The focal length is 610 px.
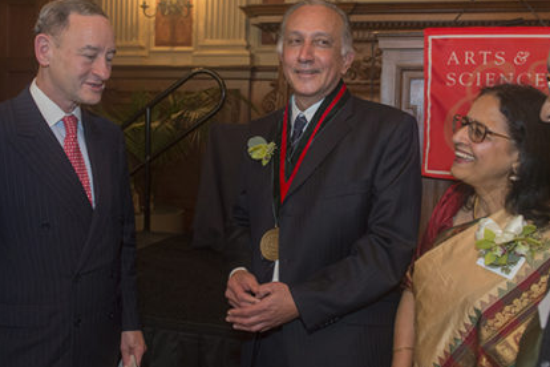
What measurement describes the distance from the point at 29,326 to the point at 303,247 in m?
0.78

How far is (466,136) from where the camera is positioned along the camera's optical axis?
1984 millimetres

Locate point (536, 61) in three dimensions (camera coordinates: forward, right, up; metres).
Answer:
(2.95, 1.23, 0.58)

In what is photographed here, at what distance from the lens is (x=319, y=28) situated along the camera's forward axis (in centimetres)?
187

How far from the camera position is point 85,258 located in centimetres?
172

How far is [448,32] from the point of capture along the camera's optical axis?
120 inches

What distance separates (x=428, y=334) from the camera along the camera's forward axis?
1.82 m

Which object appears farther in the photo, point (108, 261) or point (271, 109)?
point (271, 109)

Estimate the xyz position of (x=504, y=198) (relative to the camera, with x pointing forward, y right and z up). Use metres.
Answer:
(1.93, 0.70, -0.05)

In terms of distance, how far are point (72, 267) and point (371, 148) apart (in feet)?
2.98

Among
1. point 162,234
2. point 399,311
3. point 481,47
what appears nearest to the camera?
point 399,311

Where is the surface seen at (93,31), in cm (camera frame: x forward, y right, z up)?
(185, -56, 47)

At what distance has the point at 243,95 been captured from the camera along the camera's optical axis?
6.69 meters

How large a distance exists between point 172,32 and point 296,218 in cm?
566

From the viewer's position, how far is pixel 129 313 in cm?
196

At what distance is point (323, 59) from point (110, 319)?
101 centimetres

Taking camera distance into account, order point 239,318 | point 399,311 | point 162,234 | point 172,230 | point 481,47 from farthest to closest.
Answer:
1. point 172,230
2. point 162,234
3. point 481,47
4. point 399,311
5. point 239,318

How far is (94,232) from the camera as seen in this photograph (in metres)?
1.75

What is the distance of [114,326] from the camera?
187cm

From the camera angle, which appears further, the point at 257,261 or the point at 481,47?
the point at 481,47

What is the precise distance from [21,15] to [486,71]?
666cm

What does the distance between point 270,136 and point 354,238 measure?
0.45 meters
